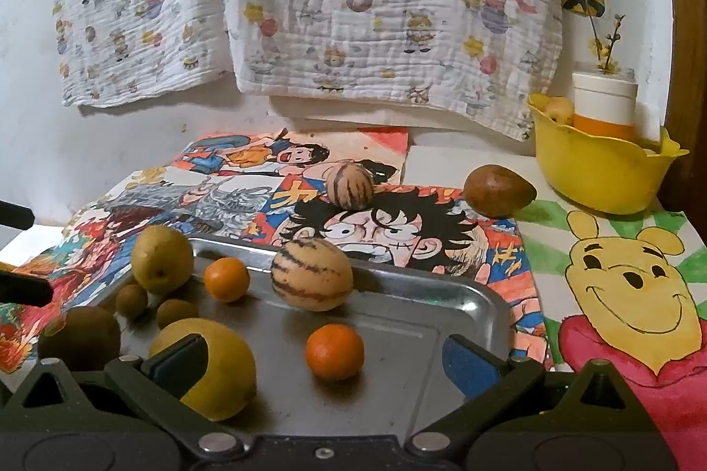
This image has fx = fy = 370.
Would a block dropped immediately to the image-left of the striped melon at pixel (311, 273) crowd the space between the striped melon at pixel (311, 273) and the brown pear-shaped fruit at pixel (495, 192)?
no
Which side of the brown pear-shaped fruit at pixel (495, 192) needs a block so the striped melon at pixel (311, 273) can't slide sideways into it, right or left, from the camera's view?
left
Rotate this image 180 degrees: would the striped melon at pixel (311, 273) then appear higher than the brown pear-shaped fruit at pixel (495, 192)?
yes
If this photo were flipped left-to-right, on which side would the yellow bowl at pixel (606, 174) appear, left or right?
left
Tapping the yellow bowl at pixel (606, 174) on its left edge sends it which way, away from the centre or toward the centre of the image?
away from the centre
